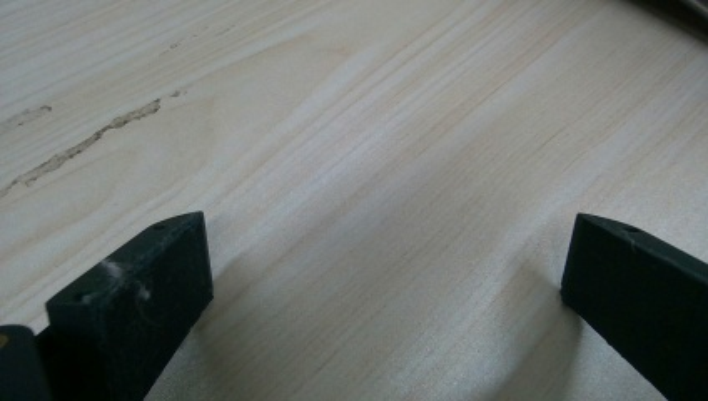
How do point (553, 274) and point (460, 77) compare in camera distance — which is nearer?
point (553, 274)

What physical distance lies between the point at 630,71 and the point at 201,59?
0.543ft

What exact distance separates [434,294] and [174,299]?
65 millimetres

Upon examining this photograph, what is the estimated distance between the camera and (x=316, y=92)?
133mm

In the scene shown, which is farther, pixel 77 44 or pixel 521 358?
pixel 77 44

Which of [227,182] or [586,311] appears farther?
[227,182]

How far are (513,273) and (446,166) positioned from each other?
0.127 ft

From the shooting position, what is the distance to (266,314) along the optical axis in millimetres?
99

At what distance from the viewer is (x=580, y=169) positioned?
11.8 centimetres

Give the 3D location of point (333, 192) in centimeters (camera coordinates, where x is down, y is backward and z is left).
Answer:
(-0.2, -11.5, 0.7)

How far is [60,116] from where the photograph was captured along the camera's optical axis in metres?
0.128

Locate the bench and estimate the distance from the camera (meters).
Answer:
(351, 126), 0.126 meters

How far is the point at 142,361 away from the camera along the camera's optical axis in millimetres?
61

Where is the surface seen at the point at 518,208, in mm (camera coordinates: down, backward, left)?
(2, -112, -51)

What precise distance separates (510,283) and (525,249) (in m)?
0.012

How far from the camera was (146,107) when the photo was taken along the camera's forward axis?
130 millimetres

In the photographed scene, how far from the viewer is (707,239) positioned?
0.352 ft

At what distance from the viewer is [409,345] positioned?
0.095 meters
